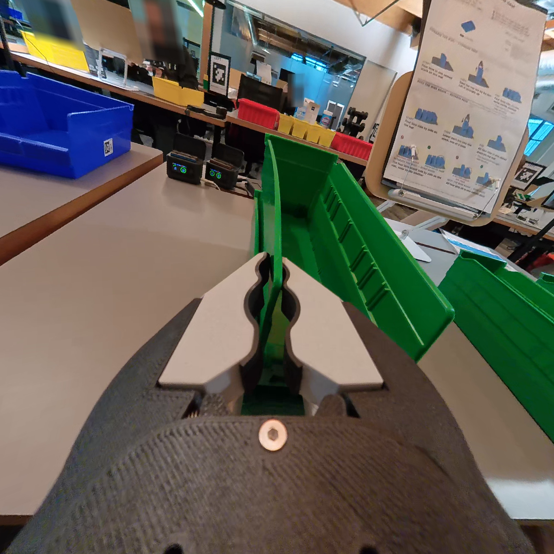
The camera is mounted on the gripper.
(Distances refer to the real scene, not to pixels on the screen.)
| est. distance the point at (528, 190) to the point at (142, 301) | 4232 millimeters |
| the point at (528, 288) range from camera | 394 millimeters |
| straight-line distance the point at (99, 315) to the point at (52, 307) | 42 millimeters |
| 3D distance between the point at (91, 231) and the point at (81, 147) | 191 millimeters |
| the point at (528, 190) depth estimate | 2818 millimeters |
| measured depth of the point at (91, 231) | 329 millimeters |
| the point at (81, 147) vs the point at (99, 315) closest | the point at (99, 315) |
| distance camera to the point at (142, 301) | 261 millimeters |
